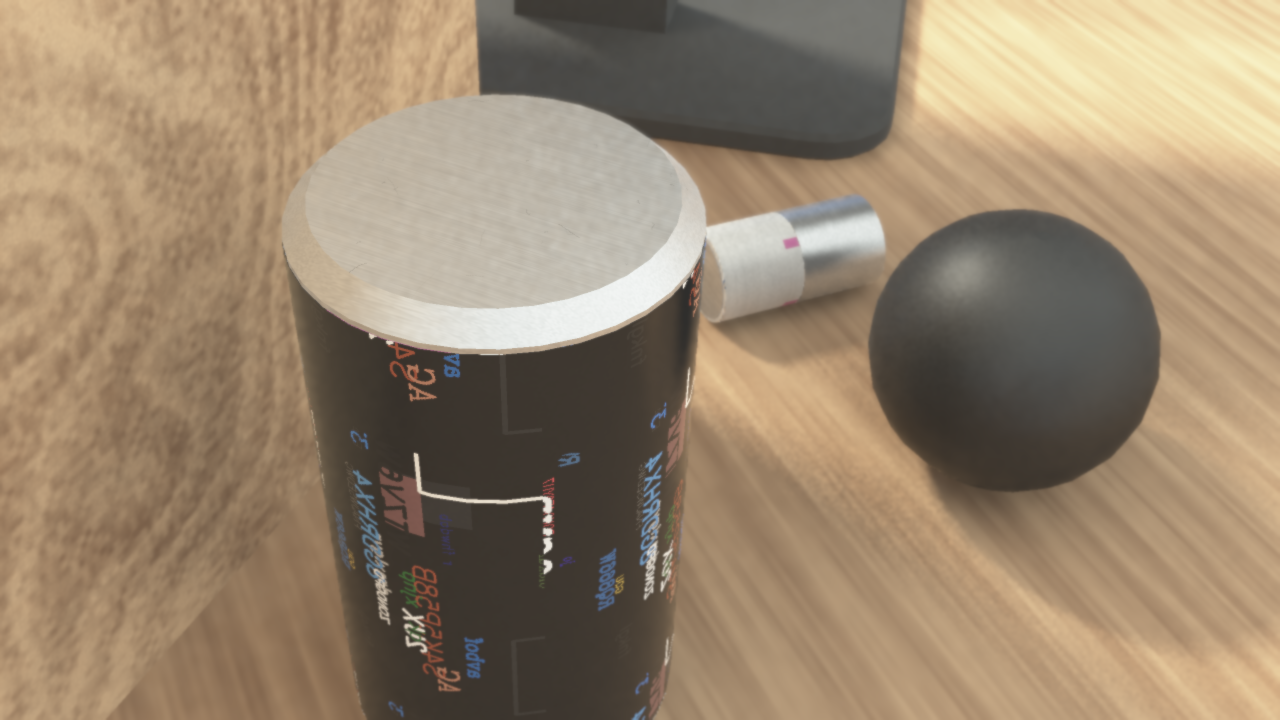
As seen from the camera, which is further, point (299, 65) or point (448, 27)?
point (448, 27)

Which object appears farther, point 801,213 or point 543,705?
point 801,213

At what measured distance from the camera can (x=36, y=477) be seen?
240mm

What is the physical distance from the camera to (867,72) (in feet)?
1.550

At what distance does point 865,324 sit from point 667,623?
0.146 meters

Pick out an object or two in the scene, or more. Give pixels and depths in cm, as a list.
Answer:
- can [501,403]: 19.9 cm

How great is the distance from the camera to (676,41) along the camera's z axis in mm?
484

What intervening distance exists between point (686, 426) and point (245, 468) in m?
0.116

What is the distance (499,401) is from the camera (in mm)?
199

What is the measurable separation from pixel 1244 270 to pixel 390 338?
30.6cm

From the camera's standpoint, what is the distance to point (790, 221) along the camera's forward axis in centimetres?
37.7

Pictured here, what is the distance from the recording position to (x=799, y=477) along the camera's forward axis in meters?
0.340

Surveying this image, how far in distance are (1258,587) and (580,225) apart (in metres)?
0.201

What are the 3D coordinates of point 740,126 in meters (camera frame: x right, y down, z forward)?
(0.032, -0.075, 0.445)

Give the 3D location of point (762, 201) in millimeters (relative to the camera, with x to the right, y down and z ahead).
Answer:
(38, -49, 429)

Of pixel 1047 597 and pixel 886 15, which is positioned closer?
pixel 1047 597

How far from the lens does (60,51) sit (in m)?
0.215

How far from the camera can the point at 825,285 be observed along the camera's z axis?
1.250 feet
